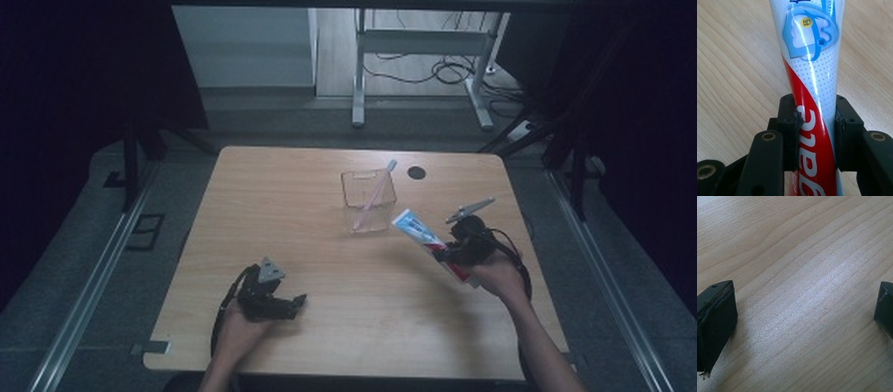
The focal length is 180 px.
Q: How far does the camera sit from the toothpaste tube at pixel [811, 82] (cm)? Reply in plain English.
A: The toothpaste tube at pixel [811, 82] sits about 7.7 cm away.
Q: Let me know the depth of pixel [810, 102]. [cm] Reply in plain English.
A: It's about 7.7 cm away.
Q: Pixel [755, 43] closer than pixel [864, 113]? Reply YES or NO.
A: NO
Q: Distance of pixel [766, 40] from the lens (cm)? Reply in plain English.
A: That's 20.0 cm.
